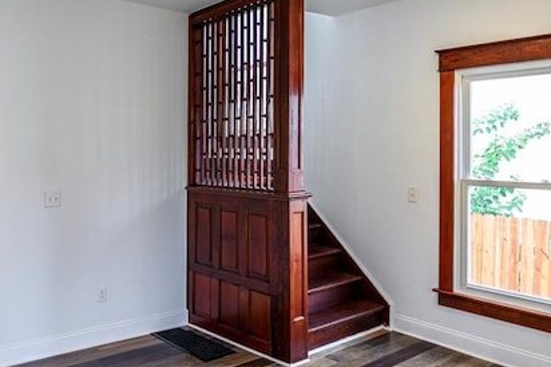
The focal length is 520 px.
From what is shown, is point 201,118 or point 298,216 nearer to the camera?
point 298,216

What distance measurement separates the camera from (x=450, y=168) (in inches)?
157

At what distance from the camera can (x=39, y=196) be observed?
3666 mm

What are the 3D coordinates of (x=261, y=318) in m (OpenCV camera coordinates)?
(-0.11, 0.98, 3.86)

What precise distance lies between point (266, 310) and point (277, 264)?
1.19ft

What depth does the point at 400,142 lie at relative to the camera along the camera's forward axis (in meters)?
4.29

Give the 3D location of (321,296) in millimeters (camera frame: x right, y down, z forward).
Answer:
(367, 914, 4321)

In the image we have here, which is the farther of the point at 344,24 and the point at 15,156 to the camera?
the point at 344,24

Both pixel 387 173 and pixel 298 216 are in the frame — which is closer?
pixel 298 216

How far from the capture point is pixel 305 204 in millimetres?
3747

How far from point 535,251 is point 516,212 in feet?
0.90

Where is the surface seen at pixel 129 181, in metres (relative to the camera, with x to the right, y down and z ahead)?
(-1.18, -0.02, 4.14)

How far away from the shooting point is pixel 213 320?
169 inches

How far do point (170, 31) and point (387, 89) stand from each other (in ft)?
6.15

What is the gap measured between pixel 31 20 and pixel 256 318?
2.70 m

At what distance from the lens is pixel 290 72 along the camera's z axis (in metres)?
3.59

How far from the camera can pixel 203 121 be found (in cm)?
441

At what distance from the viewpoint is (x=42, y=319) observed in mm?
3718

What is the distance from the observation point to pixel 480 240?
390 cm

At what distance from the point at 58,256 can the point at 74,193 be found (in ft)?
1.57

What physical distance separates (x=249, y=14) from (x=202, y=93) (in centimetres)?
84
